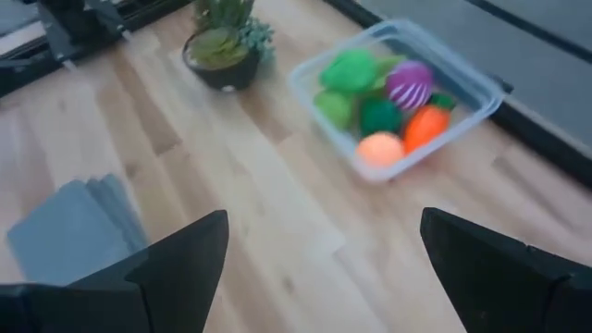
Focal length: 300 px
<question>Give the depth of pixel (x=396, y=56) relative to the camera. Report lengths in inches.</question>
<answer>In camera coordinates, pixel (x=396, y=56) has a depth of 14 inches.</answer>
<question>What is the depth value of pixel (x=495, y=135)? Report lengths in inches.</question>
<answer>Pixel (x=495, y=135) sits 14 inches from the camera.</answer>
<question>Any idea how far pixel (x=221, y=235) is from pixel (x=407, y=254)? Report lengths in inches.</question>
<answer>The distance separating pixel (x=221, y=235) and pixel (x=407, y=254) is roughly 10 inches.</answer>
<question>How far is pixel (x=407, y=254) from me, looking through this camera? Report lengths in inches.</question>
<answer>From the viewpoint of this photo, pixel (x=407, y=254) is 12 inches away.</answer>
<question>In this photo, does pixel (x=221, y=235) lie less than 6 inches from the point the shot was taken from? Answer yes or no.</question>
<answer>Yes</answer>
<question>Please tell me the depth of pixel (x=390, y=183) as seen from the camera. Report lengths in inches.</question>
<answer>Judging by eye, pixel (x=390, y=183) is 13 inches from the camera.</answer>
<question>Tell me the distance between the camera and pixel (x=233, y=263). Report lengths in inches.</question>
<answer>From the viewpoint of this photo, pixel (x=233, y=263) is 12 inches away.</answer>
